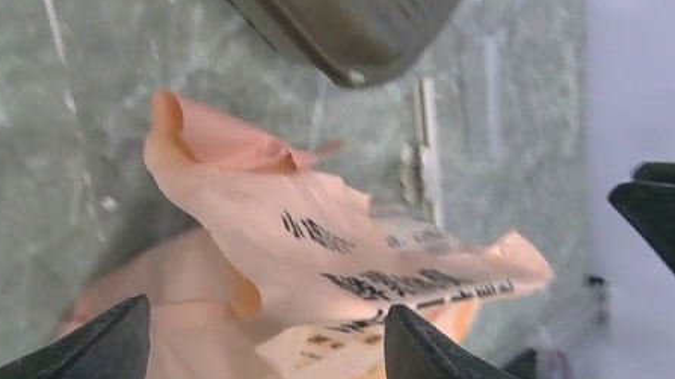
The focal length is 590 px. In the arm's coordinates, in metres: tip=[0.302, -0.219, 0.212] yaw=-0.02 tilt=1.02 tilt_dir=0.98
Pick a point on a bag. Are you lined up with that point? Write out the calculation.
Bag: pixel (272, 296)
Spot straight below the gripper: (21, 247)
Gap right in the picture ~ 0.026 m
Gap up in the picture ~ -0.003 m
Picture right, in the arm's axes = (cos(yaw), sin(yaw)) = (cos(-0.02), sin(-0.02)) = (1.000, -0.020)
Picture up, in the arm's axes = (-sin(yaw), cos(yaw)) = (0.020, 1.000)
Move = gap right * picture right + gap up * picture up = 0.026 * (1.000, -0.020) + (-0.003) * (0.020, 1.000) = (0.026, -0.004) m
Target = tip + move = (0.302, -0.219) + (0.026, -0.004) = (0.328, -0.223) m
Length of the move = sqrt(0.026**2 + (-0.004)**2) = 0.026 m
Lined up (within 0.02 m)? 0.026 >= 0.02, so no
